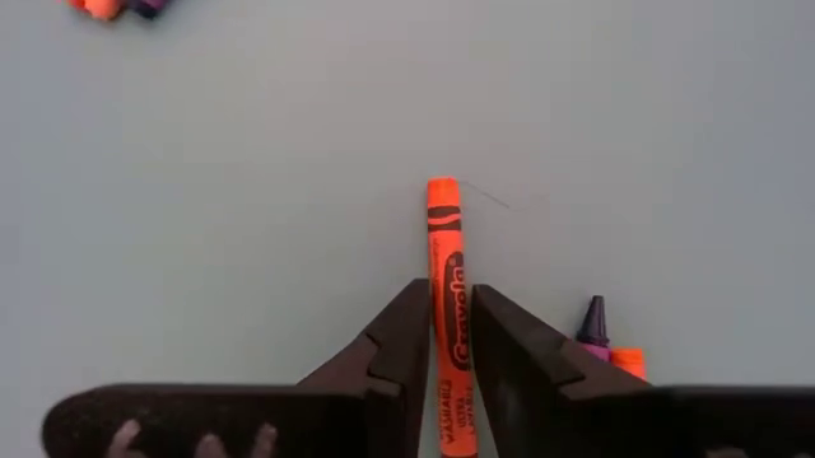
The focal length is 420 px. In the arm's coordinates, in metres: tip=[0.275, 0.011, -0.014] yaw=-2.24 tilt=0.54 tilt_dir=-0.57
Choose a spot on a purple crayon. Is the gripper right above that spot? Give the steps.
Purple crayon: at (592, 337)
Spot straight below the gripper: (453, 301)
Error right in the picture ~ 0.034 m
Error up in the picture ~ -0.009 m
Picture right, in the arm's axes = (cos(yaw), sin(yaw)) = (cos(-2.24), sin(-2.24)) = (-0.620, -0.784)
Picture up, in the arm's axes = (-sin(yaw), cos(yaw)) = (0.784, -0.620)
Move = error right * picture right + error up * picture up = 0.034 * (-0.620, -0.784) + (-0.009) * (0.784, -0.620) = (-0.028, -0.021) m
Target = tip + move = (0.275, 0.011) + (-0.028, -0.021) = (0.247, -0.010) m
Distance to move = sqrt((-0.028)**2 + (-0.021)**2) = 0.035 m
Lined up (within 0.02 m)? 0.035 >= 0.02, so no
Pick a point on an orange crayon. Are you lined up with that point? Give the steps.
Orange crayon: at (456, 425)
Spot straight below the gripper: (453, 301)
Error right in the picture ~ 0.000 m
Error up in the picture ~ -0.029 m
Picture right, in the arm's axes = (cos(yaw), sin(yaw)) = (cos(-2.24), sin(-2.24)) = (-0.620, -0.784)
Picture up, in the arm's axes = (-sin(yaw), cos(yaw)) = (0.784, -0.620)
Move = error right * picture right + error up * picture up = 0.000 * (-0.620, -0.784) + (-0.029) * (0.784, -0.620) = (-0.023, 0.018) m
Target = tip + move = (0.275, 0.011) + (-0.023, 0.018) = (0.252, 0.029) m
Distance to move = sqrt((-0.023)**2 + 0.018**2) = 0.029 m
Lined up (within 0.02 m)? 0.029 >= 0.02, so no
